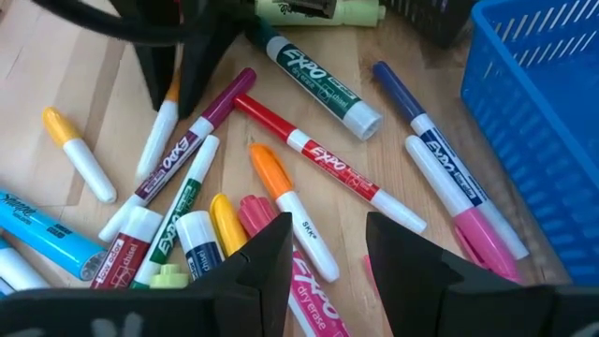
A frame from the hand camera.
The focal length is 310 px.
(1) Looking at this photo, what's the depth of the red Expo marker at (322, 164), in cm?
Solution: 17.5 cm.
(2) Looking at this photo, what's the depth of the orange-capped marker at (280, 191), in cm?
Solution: 16.7 cm.
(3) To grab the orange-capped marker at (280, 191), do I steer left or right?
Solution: Left.
